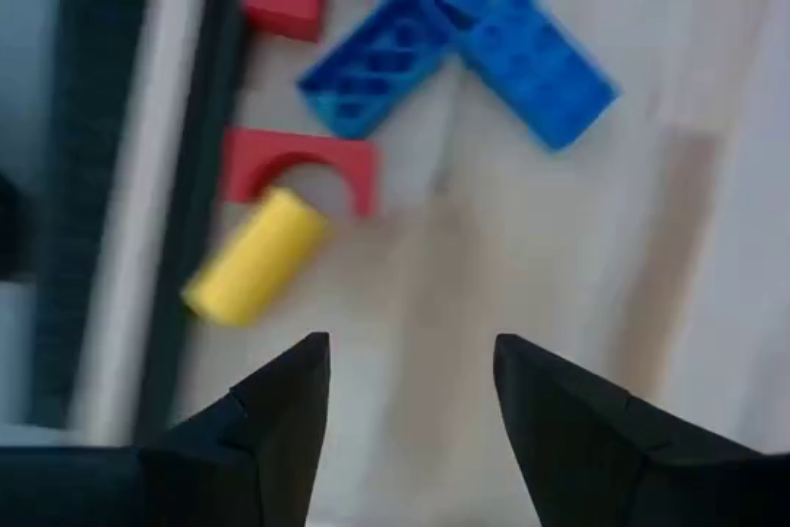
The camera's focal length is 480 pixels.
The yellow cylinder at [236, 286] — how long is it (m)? about 0.061 m
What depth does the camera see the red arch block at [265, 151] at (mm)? about 186 mm
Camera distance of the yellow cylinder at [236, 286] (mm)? about 194 mm
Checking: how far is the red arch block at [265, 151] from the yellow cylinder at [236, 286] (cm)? about 5.6 cm
